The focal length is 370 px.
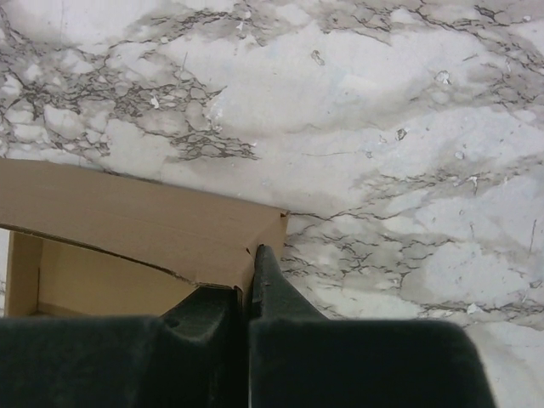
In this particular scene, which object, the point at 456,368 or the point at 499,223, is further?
the point at 499,223

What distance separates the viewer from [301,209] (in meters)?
0.27

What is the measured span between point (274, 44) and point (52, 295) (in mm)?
272

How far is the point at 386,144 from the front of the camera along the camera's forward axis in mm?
259

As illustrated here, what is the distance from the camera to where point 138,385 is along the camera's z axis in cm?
3.0

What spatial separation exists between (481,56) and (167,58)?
0.22 metres

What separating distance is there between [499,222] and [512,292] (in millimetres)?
51

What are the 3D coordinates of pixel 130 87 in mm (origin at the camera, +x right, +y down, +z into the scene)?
(-111, -91, 287)

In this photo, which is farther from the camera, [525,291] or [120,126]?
[120,126]

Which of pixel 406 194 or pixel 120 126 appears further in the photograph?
pixel 120 126

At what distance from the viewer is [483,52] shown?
242 millimetres

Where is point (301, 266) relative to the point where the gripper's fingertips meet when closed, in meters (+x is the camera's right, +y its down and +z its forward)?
(0.029, 0.027, 0.130)

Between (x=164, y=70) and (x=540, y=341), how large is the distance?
0.34m

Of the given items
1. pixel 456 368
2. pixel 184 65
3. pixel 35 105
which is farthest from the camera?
pixel 35 105

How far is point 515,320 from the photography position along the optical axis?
10.09 inches

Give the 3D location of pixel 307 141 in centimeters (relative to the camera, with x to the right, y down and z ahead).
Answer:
(2.6, -4.5, 26.8)

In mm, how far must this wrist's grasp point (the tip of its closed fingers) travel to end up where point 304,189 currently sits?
130

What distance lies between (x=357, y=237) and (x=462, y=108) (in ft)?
0.37

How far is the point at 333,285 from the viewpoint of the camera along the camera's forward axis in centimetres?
27.6

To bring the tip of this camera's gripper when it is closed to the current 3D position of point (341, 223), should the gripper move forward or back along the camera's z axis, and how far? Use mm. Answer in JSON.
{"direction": "forward", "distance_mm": 121}

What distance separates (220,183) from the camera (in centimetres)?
28.3

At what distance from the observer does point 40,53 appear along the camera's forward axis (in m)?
0.30

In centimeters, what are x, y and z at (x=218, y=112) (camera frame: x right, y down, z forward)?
(-4.0, -6.8, 27.7)

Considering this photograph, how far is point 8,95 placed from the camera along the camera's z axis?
0.31 metres

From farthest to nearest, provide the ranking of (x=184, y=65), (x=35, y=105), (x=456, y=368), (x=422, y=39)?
(x=35, y=105)
(x=184, y=65)
(x=422, y=39)
(x=456, y=368)

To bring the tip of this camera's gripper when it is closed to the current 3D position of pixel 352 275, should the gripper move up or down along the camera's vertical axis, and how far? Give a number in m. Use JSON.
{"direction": "down", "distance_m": 0.033}

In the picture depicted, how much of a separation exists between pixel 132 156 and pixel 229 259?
0.21 metres
